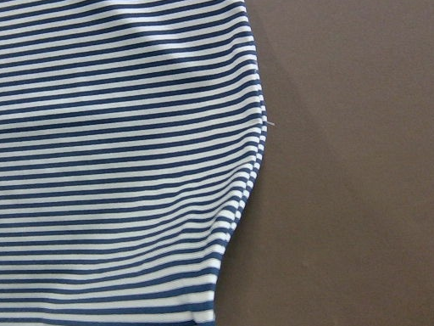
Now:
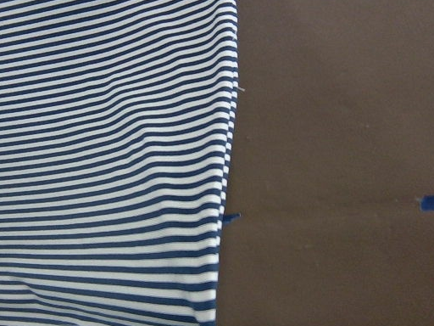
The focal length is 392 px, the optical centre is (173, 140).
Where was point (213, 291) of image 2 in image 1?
moved
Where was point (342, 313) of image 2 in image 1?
out of view
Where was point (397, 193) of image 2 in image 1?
out of view
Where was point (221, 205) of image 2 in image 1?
moved
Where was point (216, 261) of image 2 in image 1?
moved
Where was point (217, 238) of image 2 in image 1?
moved
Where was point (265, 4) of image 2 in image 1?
[301, 110]
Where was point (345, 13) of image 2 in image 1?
[391, 114]
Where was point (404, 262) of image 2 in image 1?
out of view
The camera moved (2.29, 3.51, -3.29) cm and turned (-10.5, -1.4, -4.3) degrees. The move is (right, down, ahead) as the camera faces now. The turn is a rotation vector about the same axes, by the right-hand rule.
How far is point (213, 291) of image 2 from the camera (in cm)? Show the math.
Same point in image 1: it moved, so can't triangulate
Estimated depth ≈ 18.8 cm
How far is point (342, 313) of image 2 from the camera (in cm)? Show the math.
Same point in image 1: out of view, so can't triangulate
Estimated depth ≈ 24.6 cm
